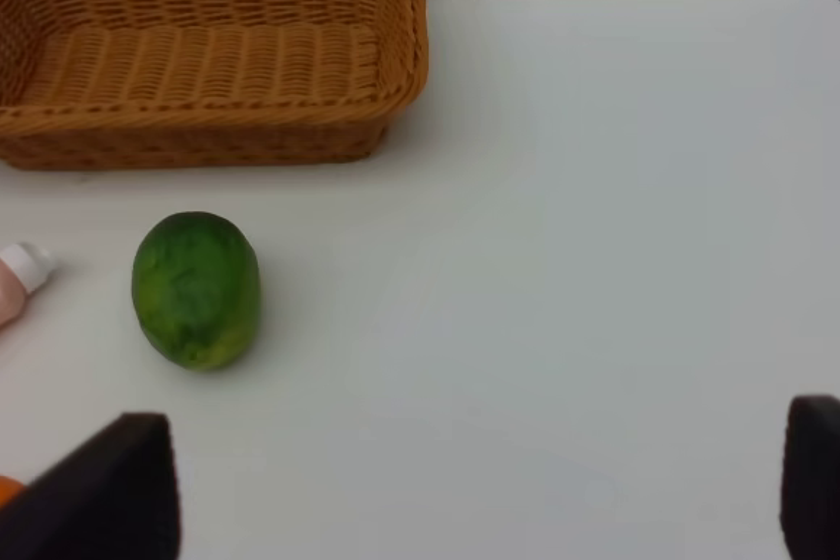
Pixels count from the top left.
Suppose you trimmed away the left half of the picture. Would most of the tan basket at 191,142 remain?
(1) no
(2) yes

1

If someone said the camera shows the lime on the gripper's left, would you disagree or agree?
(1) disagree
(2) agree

2

